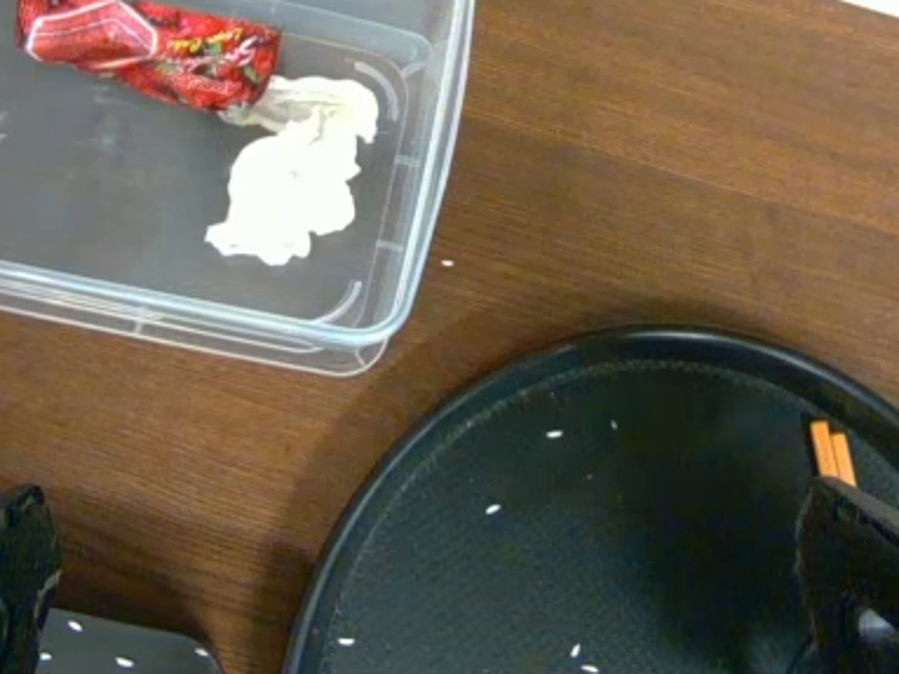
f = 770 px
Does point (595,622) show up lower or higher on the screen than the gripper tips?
lower

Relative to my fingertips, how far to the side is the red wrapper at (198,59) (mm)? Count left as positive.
117

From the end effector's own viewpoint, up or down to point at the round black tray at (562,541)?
down

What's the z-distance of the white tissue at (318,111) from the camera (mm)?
372

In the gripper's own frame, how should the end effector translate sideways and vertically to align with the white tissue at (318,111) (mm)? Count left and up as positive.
56, -30

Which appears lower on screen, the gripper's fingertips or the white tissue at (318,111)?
the gripper's fingertips

